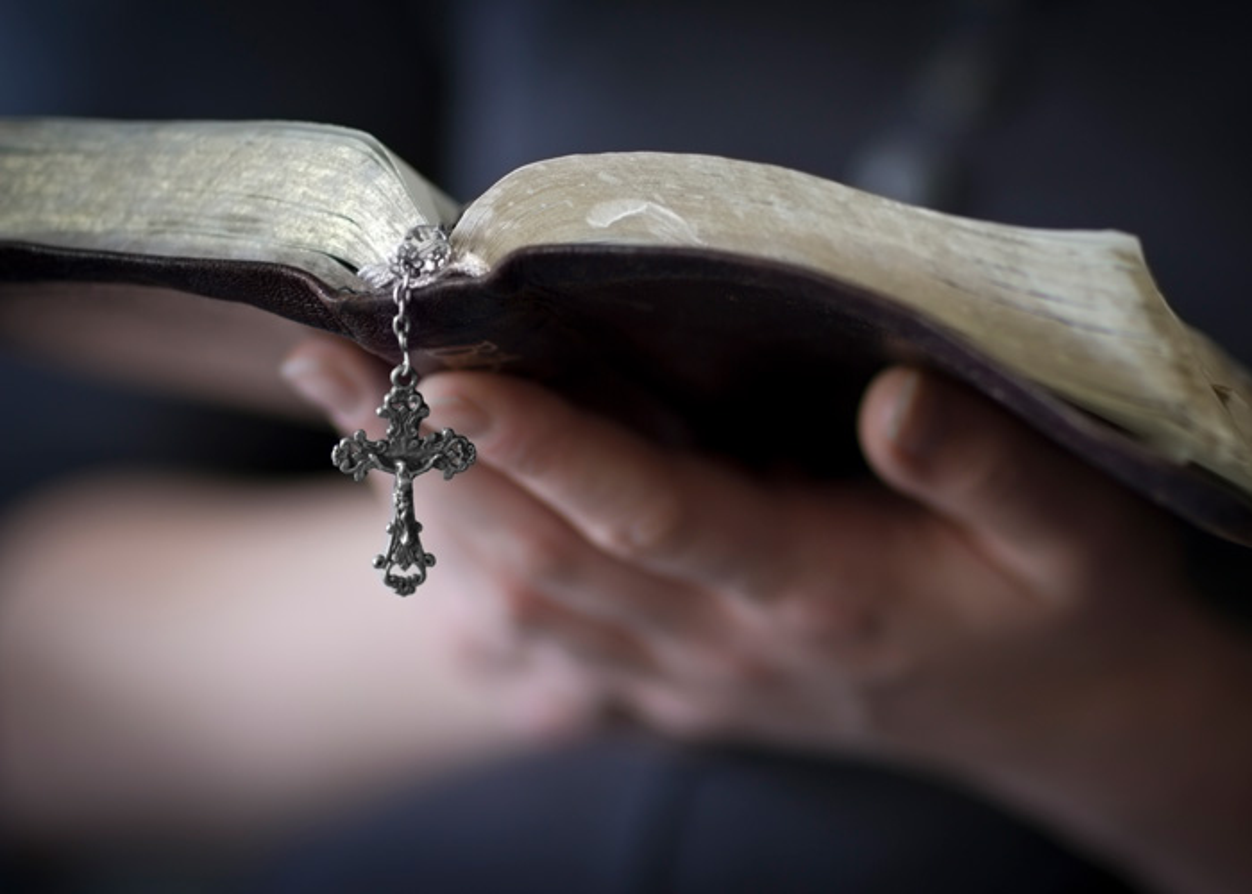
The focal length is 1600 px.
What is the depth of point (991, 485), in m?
0.32
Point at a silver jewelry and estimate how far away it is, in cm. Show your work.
Pixel: (406, 419)
Edge pixels: (403, 594), (414, 229)
Span in pixels = √((414 − 403)² + (594 − 229)²) = 365 px
Physical span ≈ 6.6 cm
Distance = focal length × physical span ÷ span in pixels = 1600 × 6.6 ÷ 365 = 28.9 cm
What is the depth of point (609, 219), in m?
0.26
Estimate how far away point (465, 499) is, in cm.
35.4
